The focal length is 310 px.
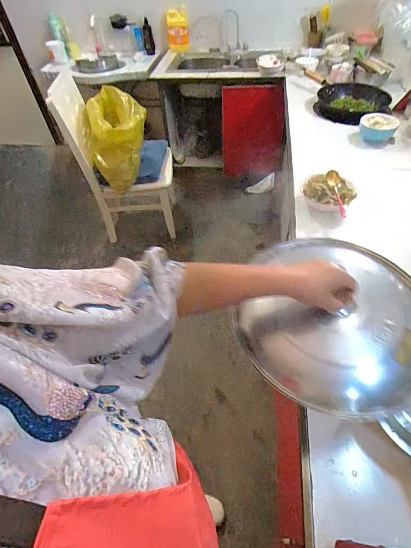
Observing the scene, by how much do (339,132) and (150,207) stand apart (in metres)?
1.142

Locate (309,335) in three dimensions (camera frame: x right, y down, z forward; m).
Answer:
(0.180, 0.107, 0.531)

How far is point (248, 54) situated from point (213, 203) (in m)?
0.924

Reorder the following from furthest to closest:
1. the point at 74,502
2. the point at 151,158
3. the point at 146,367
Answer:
the point at 151,158 > the point at 146,367 > the point at 74,502

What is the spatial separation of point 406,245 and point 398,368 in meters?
0.968

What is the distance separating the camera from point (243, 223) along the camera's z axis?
7.062 ft

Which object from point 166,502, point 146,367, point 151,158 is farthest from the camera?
point 151,158

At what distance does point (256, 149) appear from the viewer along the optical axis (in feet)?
8.265

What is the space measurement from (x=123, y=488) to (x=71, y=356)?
0.372 feet

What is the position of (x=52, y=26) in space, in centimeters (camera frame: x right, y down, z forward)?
(-103.6, -168.1, 208.2)

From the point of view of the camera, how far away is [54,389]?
0.218m

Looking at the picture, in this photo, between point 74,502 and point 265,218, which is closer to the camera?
point 74,502

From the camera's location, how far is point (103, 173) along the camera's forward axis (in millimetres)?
1691

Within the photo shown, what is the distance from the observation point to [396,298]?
0.693 metres

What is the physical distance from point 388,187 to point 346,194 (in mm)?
452

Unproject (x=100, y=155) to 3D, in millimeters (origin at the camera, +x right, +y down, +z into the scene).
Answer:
(-548, -620, 1607)

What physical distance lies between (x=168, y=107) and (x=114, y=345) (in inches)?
92.48

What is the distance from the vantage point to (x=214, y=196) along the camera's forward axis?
224.8 centimetres

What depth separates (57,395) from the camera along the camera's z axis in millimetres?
217

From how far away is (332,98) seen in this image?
1.531 metres

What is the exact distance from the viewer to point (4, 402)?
0.639 ft

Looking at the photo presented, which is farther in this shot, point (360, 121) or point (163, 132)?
point (163, 132)

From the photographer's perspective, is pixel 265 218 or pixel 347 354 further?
pixel 265 218
